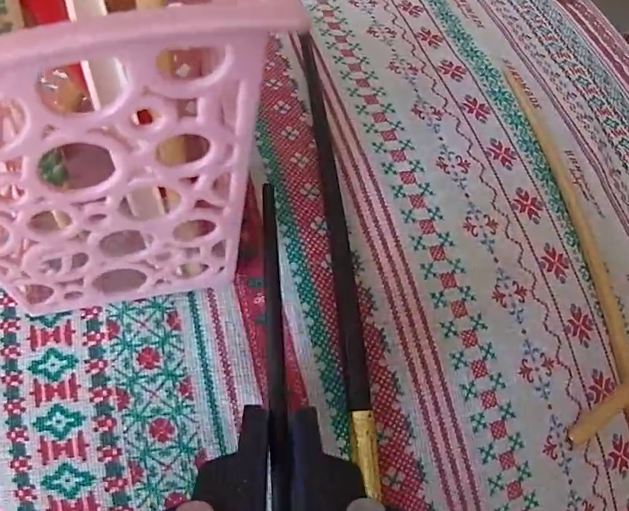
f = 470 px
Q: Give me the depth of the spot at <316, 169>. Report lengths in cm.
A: The spot at <316, 169> sits about 17.4 cm away.
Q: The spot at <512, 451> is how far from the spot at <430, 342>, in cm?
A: Looks like 4.8 cm.
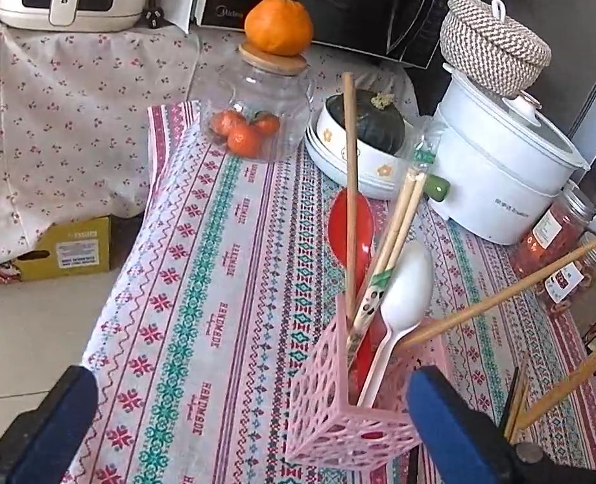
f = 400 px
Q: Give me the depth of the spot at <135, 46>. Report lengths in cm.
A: The spot at <135, 46> sits about 47.2 cm away.
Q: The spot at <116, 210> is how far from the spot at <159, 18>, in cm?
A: Looks like 31.5 cm.
